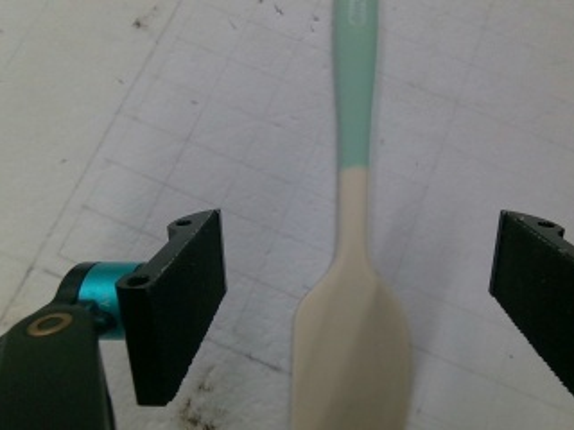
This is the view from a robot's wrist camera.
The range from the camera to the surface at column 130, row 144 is 15.9 centimeters.
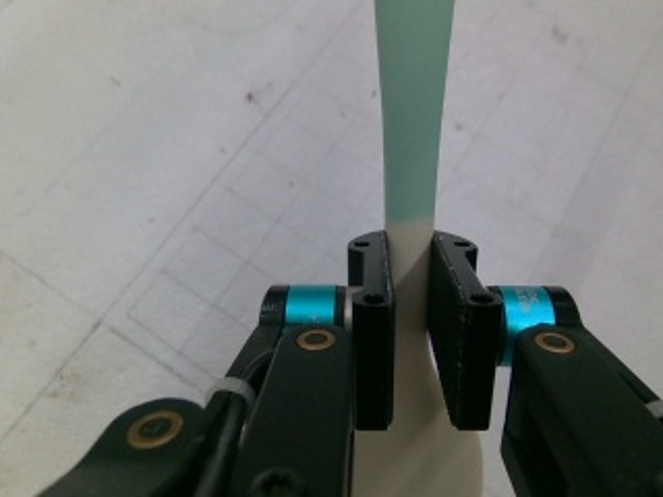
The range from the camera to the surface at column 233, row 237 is 17.5 centimeters.
